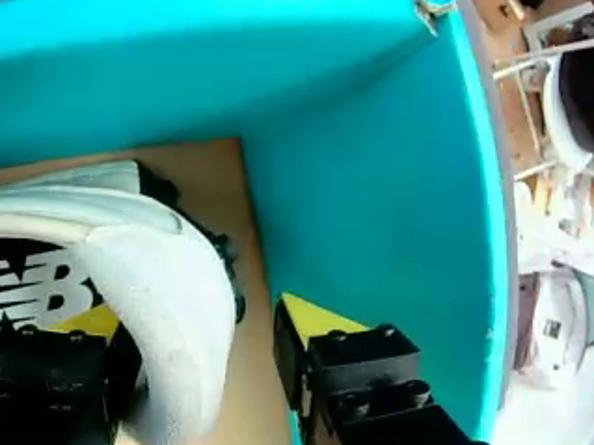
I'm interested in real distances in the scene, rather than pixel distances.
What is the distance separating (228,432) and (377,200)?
17.1cm

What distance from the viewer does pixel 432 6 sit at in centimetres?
6.4

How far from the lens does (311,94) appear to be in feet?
0.370

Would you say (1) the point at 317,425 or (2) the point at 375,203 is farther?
(2) the point at 375,203

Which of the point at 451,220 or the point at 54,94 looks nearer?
the point at 54,94

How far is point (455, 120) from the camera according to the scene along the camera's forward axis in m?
0.076

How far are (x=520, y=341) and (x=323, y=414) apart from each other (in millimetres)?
1002

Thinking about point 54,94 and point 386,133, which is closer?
point 54,94

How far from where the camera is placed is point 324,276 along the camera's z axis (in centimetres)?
14.8

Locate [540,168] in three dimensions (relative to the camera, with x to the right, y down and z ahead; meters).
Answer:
(1.020, -0.160, 1.394)

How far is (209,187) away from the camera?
18.6cm

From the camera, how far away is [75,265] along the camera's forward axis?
0.404ft

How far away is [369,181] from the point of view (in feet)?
0.356

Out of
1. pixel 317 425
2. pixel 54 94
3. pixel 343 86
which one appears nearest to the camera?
pixel 54 94

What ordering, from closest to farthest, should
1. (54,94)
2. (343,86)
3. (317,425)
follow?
(54,94)
(317,425)
(343,86)

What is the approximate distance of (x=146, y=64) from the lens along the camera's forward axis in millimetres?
57

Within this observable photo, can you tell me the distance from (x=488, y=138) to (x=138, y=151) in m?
0.148

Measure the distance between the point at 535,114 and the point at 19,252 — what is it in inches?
79.06

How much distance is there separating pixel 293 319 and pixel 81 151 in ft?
0.351

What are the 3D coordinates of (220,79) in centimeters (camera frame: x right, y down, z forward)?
(-1.6, -3.0, 7.8)

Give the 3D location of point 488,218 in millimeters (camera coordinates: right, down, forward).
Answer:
(41, 1, 76)

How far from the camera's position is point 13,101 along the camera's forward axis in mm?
57

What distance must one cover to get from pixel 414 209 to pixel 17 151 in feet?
0.414
